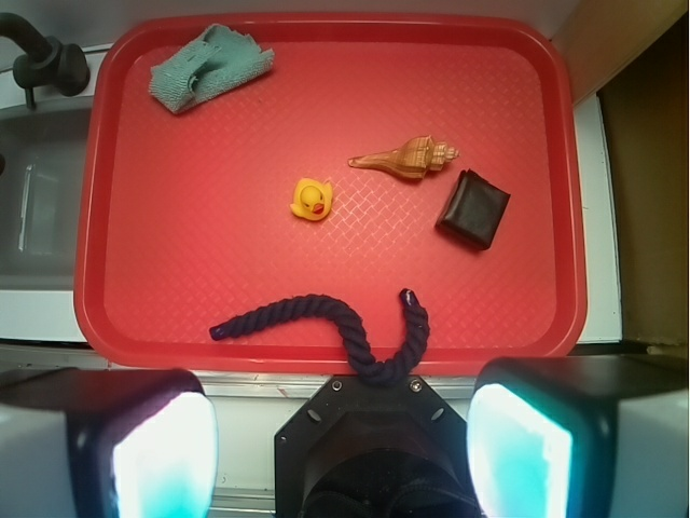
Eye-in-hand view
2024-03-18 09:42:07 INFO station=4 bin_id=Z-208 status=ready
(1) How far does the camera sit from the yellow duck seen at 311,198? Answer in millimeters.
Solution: 274 mm.
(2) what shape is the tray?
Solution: It's a rectangle with rounded corners.
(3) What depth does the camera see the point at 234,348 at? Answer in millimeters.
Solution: 282 mm.
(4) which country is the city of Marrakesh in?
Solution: Marrakesh is in Morocco.
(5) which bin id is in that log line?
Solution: Z-208
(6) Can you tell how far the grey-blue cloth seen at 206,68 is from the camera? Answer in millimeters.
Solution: 297 mm.
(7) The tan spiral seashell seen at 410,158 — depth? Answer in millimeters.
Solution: 274 mm.
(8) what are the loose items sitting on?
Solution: They're on a red plastic tray with a textured surface.
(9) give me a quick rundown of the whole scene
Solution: A red tray holds a folded greenish cloth, a yellow rubber duck, a golden-brown spiral shell, a dark block and a dark twisted rope. A sink with a black faucet is off to the left, and the gripper shows along the bottom edge.
